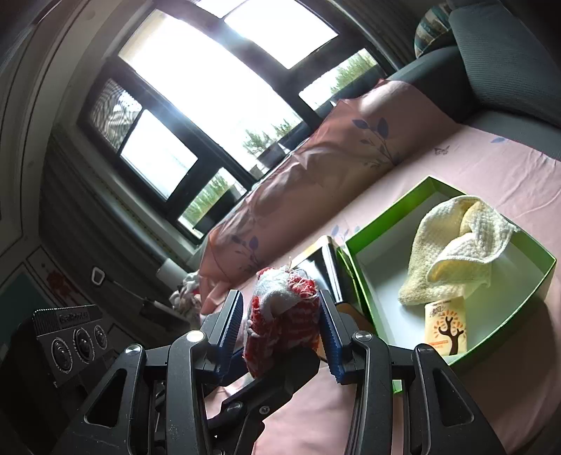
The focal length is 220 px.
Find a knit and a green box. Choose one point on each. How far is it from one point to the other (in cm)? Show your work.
Knit: at (284, 315), depth ~ 9.9 cm
Green box: at (386, 217), depth ~ 33.8 cm
Offset in the image plane ~ 19.6 cm
Depth offset = 33.8 - 9.9 = 23.9 cm
Distance = sqrt(offset in the image plane**2 + depth offset**2) = sqrt(19.6**2 + 23.9**2) = 30.9 cm
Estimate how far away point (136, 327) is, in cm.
194.5
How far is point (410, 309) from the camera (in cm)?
24.9
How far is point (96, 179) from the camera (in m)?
1.213
